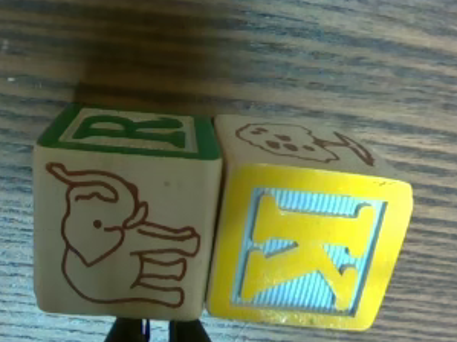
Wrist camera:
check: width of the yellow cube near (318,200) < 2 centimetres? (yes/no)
No.
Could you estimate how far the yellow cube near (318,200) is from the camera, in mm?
About 80 millimetres.
